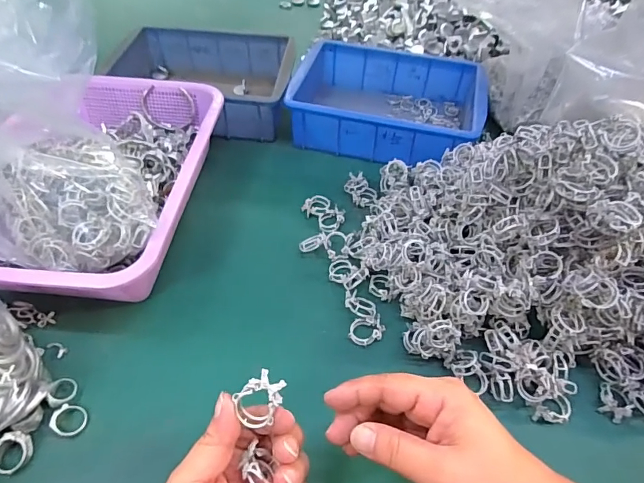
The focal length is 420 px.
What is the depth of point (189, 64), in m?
0.577
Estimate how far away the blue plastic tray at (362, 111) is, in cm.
58.3
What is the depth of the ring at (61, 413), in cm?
34.0
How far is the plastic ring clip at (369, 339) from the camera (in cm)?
39.6
